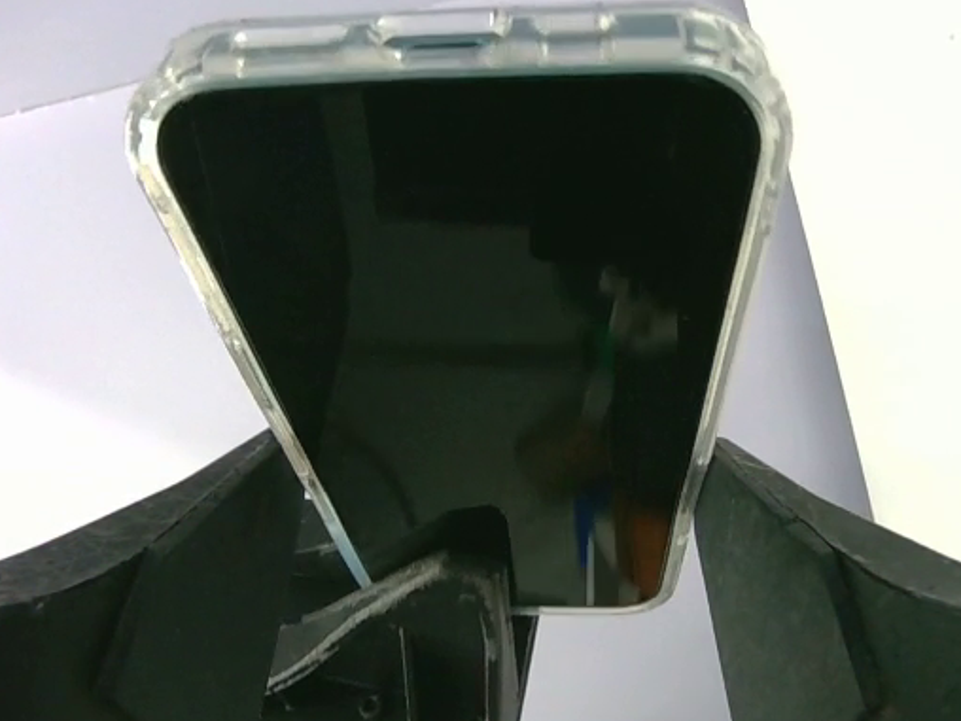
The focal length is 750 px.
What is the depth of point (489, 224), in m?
0.092
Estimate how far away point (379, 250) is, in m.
0.096
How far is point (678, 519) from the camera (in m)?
0.144
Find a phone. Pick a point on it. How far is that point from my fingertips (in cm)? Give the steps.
Where the fingertips would meet: at (501, 447), depth: about 14.9 cm
Phone: at (468, 233), depth: about 9.3 cm
Ahead = object depth - fingertip depth = 9.3 - 14.9 = -5.6 cm
Right of the fingertips: about -0.3 cm
Down from the fingertips: about -3.4 cm
Total distance = sqrt(ahead^2 + right^2 + down^2) = sqrt((-5.6)^2 + (-0.3)^2 + (-3.4)^2) = 6.6 cm
